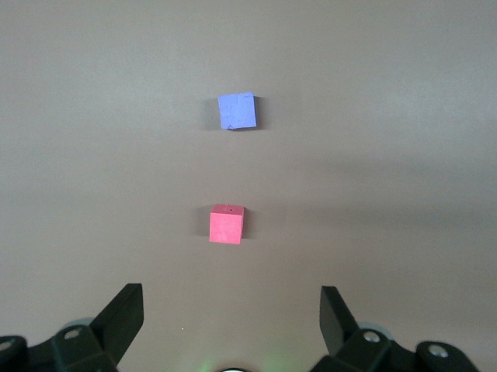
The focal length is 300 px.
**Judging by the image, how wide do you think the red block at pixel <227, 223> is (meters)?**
Best guess: 0.063 meters.

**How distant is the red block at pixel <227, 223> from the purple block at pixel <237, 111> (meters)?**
I'd say 0.207 meters.

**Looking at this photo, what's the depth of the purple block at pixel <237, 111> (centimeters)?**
Around 52.8 centimeters.

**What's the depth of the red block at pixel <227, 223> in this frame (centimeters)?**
Estimated at 57.0 centimeters.

